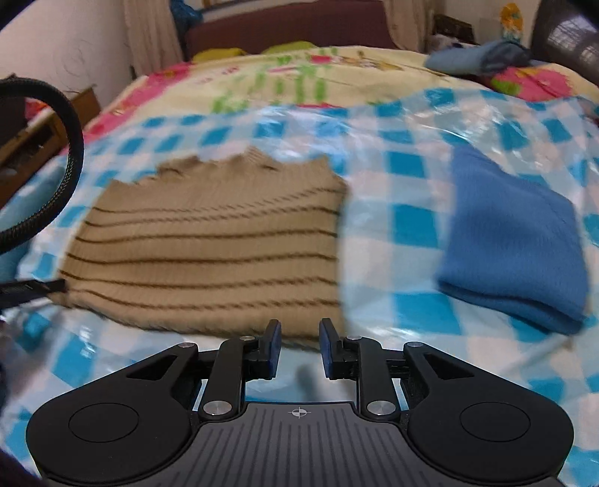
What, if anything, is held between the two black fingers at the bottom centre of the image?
Nothing

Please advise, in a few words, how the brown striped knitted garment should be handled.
Grip gently; avoid stretching the knit.

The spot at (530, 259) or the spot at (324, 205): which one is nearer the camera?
spot at (530, 259)

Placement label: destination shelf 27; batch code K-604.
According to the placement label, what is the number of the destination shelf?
The destination shelf is number 27.

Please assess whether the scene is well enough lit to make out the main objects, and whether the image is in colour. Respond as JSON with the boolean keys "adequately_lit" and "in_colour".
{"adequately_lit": true, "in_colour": true}

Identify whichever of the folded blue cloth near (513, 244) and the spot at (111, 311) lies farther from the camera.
spot at (111, 311)

